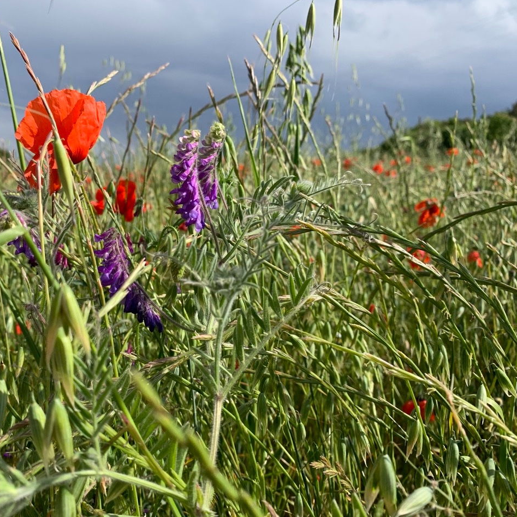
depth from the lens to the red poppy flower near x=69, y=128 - 49 centimeters.
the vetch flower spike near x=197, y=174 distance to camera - 47 centimeters.
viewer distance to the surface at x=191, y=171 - 46 centimeters.
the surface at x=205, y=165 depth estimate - 48 centimeters.
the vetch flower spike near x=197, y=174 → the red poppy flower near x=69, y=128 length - 9 centimeters.
